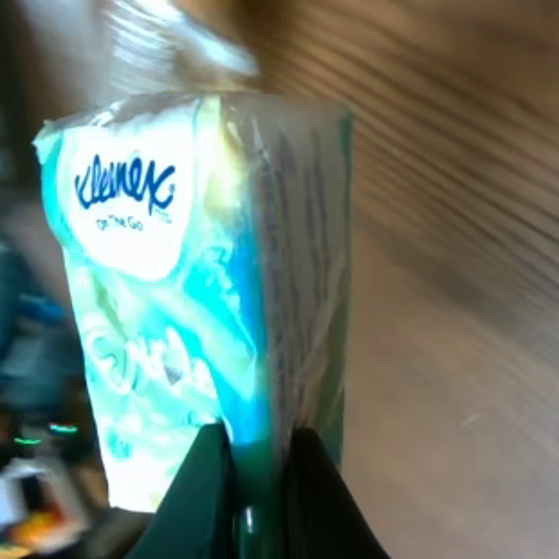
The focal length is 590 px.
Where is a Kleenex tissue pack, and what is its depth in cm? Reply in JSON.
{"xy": [195, 181], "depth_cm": 7.2}
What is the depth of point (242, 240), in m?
0.07
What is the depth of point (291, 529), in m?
0.07
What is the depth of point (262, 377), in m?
0.07
